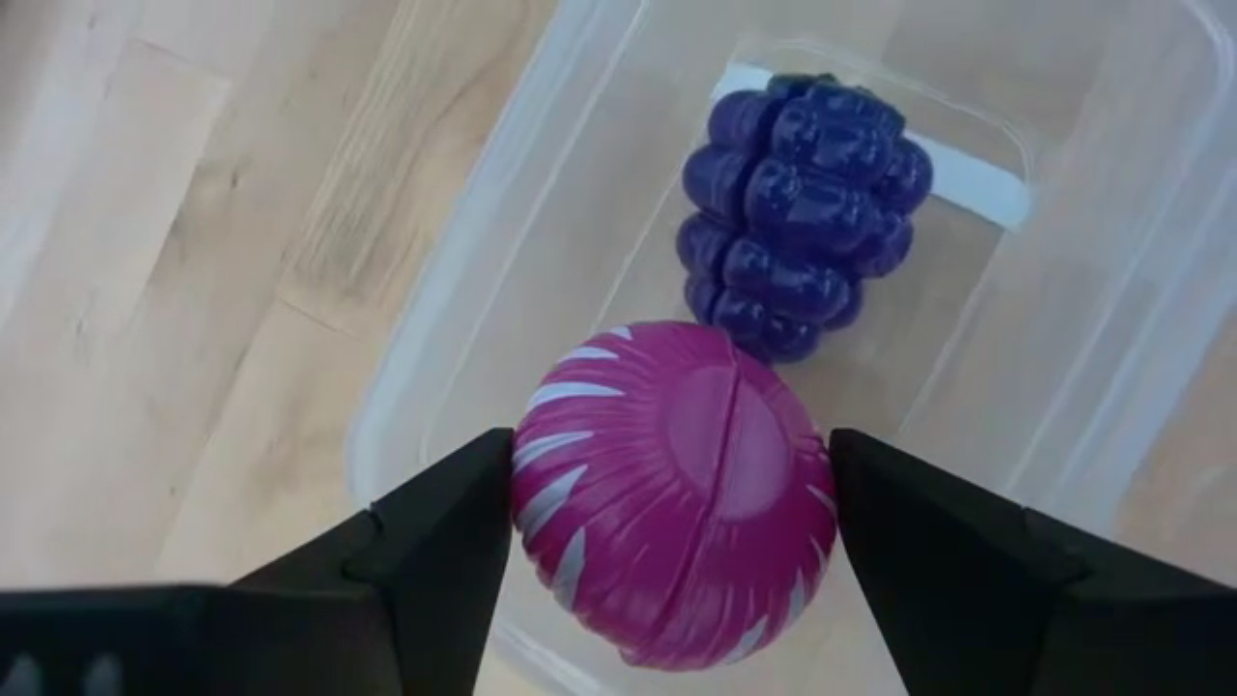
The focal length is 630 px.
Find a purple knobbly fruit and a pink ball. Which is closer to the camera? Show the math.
Purple knobbly fruit: pixel (839, 145), depth ≈ 11.4 cm
Pink ball: pixel (671, 484), depth ≈ 8.7 cm
Comparison: 8.7 < 11.4
Closer to the camera: pink ball
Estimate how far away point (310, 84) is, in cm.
19.7
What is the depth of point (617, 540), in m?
0.086
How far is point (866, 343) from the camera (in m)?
0.153
